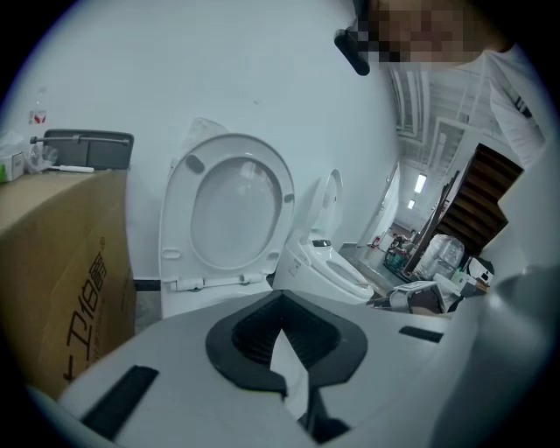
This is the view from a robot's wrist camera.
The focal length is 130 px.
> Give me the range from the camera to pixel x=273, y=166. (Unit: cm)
33.1 cm
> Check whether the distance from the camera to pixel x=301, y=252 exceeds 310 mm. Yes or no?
yes
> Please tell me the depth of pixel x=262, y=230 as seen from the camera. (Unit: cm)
39.2 cm
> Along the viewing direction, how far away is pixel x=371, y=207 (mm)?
1960 mm
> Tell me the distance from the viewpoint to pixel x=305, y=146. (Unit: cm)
70.2 cm
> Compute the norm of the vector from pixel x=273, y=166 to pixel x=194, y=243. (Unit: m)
0.271 m
